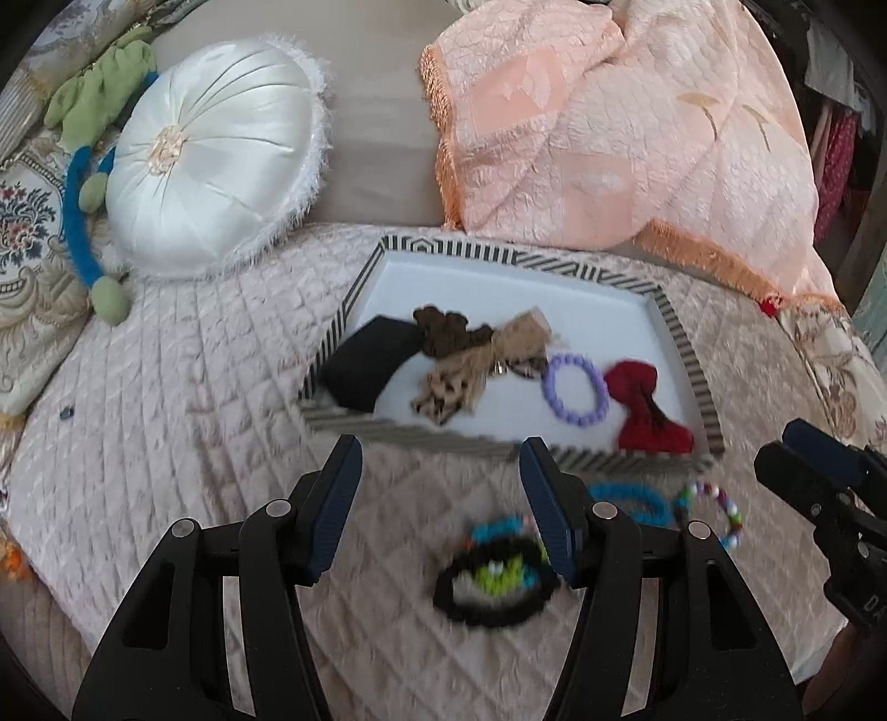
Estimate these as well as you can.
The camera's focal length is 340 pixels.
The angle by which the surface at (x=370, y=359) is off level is 23 degrees.
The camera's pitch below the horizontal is 47 degrees.
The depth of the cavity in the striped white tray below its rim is 32 millimetres.
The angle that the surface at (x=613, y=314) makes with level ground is 2 degrees.
